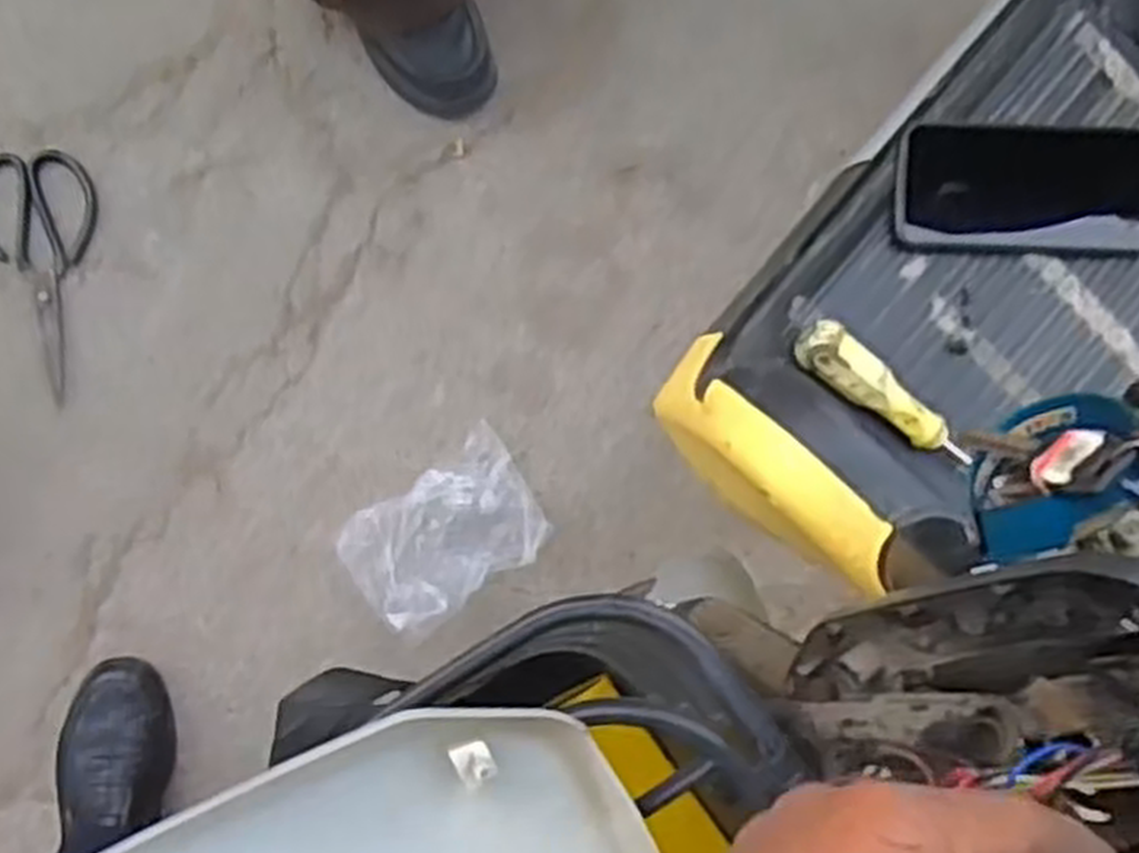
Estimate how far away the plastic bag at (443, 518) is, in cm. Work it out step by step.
Edge pixels: (361, 596), (525, 476)
Physical span ~ 18.5 cm
Span in pixels = sqrt((525 - 361)**2 + (596 - 476)**2) = 203 px
Focal length ~ 1100 px
Depth = focal length * physical span / span in pixels = 1100 * 18.5 / 203 = 100.2 cm
